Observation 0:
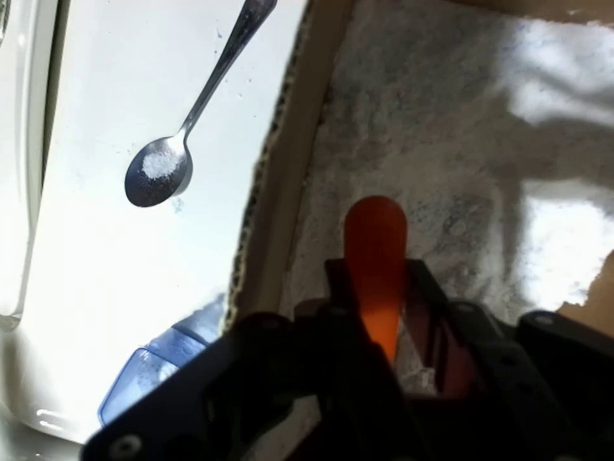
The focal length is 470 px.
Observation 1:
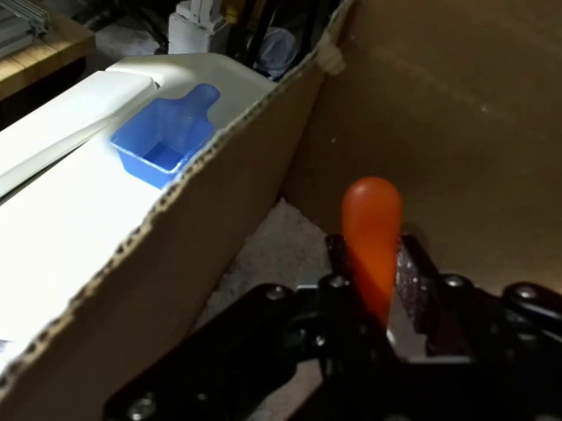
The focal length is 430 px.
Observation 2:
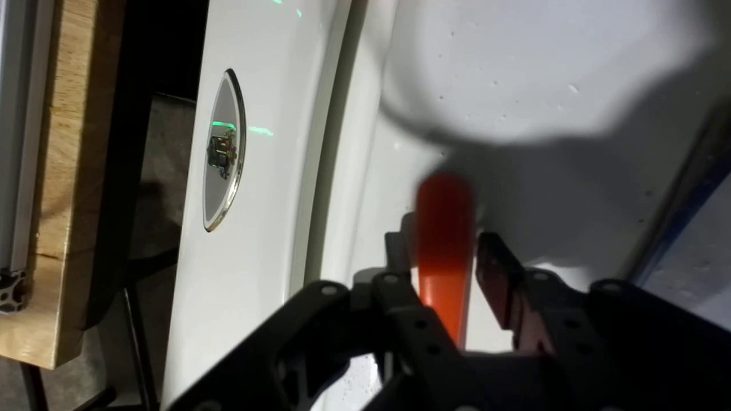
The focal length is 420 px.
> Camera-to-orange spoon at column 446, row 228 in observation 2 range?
15.9 cm
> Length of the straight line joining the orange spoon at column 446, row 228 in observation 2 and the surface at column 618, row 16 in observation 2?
10.4 cm
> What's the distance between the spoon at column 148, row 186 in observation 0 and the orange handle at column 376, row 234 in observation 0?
25.1 cm
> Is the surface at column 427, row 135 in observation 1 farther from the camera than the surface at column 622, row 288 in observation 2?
Yes
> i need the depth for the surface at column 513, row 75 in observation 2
16.9 cm
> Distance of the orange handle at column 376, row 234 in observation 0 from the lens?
15.8 cm
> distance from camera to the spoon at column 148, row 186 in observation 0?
35.9 cm
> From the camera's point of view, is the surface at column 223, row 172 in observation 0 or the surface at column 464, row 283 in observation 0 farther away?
The surface at column 223, row 172 in observation 0
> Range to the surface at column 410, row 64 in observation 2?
17.6 cm
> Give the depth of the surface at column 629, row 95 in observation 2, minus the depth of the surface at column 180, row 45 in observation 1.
-167.0 cm
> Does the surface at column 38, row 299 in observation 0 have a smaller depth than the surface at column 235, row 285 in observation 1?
No
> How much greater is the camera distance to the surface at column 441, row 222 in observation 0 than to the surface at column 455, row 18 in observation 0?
8.4 cm
